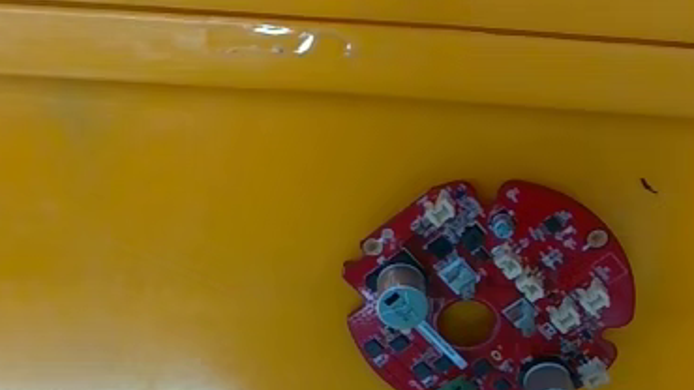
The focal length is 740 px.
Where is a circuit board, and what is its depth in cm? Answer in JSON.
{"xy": [544, 272], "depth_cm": 23.3}
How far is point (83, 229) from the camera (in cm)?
24.2
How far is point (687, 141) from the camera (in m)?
0.232
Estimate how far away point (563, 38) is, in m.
0.157
